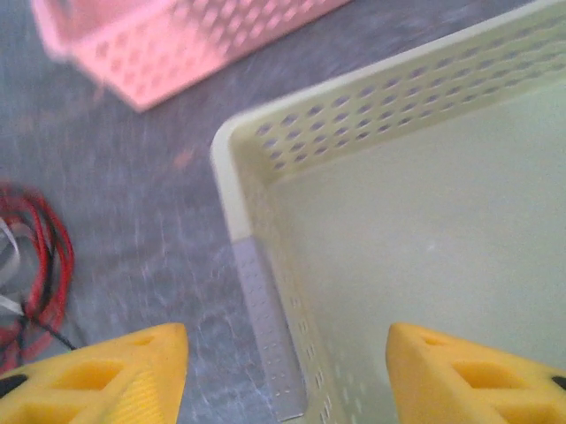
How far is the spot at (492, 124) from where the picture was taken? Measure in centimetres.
24.3cm.

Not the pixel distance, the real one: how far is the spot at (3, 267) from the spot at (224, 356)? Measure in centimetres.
20.0cm.

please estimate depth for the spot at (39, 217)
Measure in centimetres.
27.0cm.

